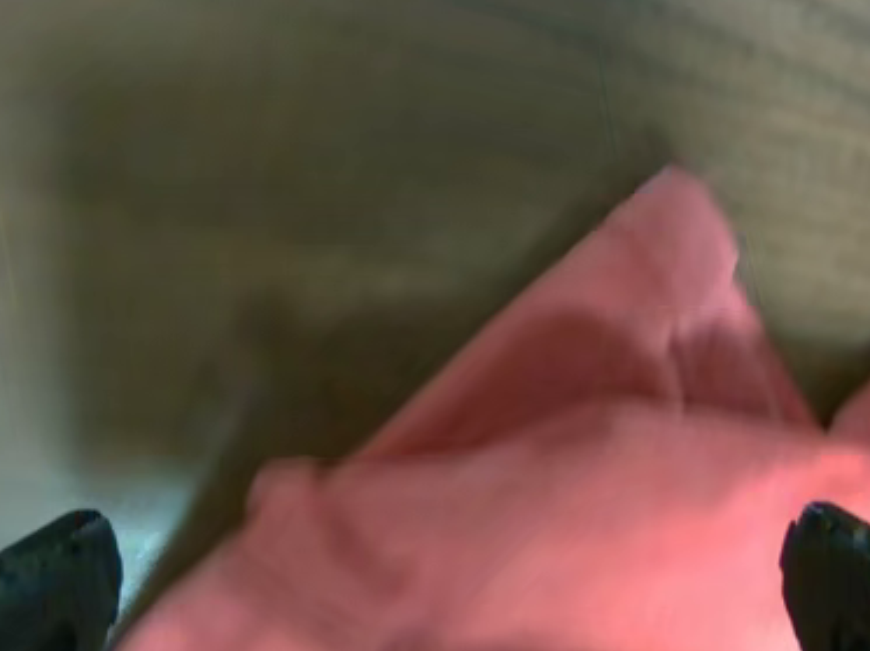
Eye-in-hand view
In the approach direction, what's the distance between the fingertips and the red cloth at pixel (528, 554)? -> Around 4 centimetres
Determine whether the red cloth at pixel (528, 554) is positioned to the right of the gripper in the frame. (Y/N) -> Y
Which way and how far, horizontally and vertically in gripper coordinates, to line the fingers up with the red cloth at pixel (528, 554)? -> Right 2 centimetres / down 4 centimetres
